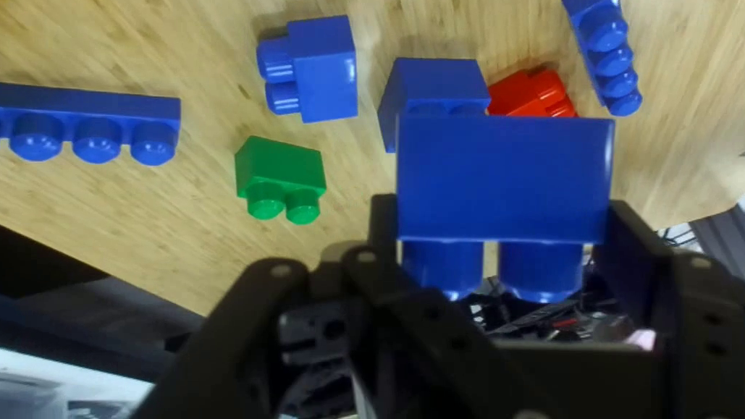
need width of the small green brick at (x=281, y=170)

68 mm

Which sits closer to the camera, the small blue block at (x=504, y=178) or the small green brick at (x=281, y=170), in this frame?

the small blue block

